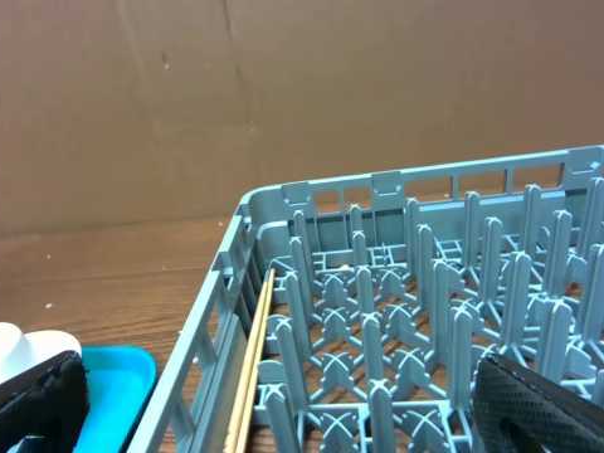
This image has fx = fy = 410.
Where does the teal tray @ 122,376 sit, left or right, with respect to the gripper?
Left.
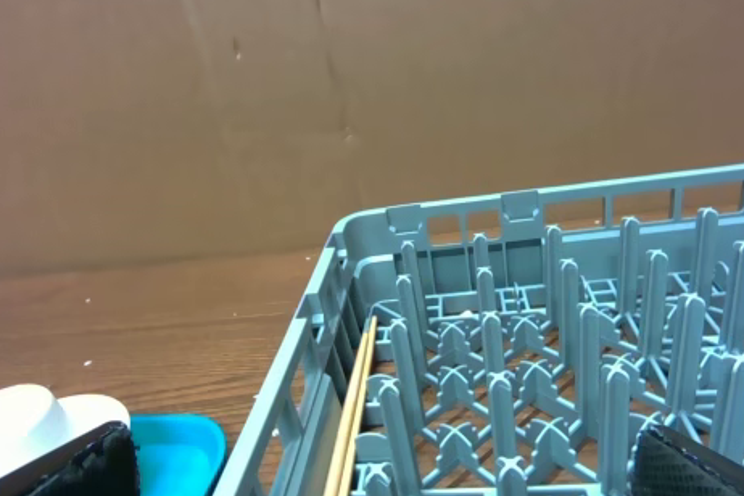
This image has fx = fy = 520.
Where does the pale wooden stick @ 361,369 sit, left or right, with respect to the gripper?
Left.
